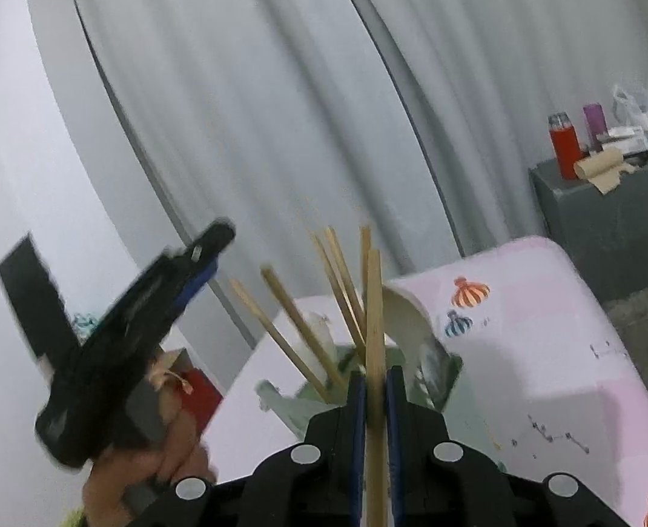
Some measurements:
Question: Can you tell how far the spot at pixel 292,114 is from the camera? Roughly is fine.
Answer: About 118 cm.

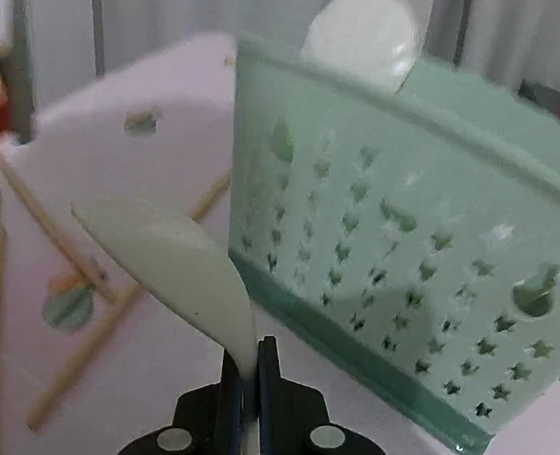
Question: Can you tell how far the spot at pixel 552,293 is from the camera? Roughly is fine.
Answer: About 13 cm.

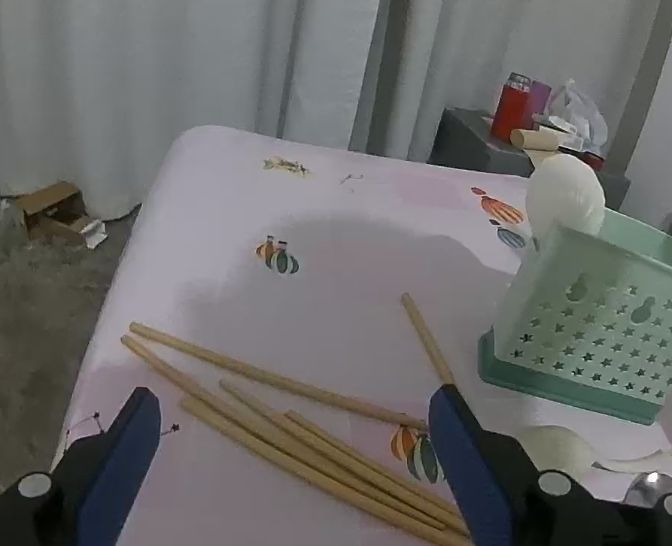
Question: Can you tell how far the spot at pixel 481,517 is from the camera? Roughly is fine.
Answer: About 8 cm.

